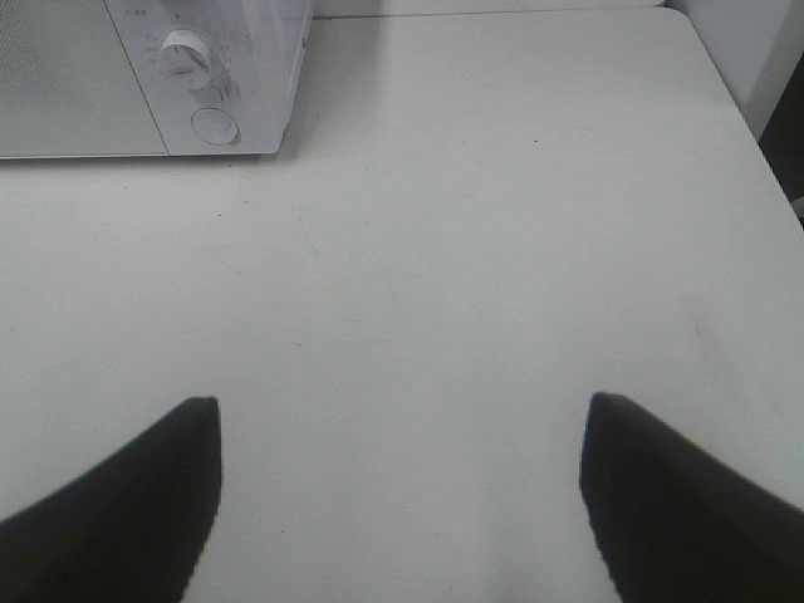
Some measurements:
(1) Seen from the wrist camera, if the arm fetches the knob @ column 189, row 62 and brings it back to the gripper's starting point, is the trip back a move to the left?
Solution: no
(2) A vertical line starts at the photo's centre and slides sideways. To cross the round button @ column 214, row 124 before reaching a side edge, which way should it slide, right or left?
Solution: left
(3) If the robot turns its camera a little to the left, does the knob move toward the middle of the view?
Solution: yes
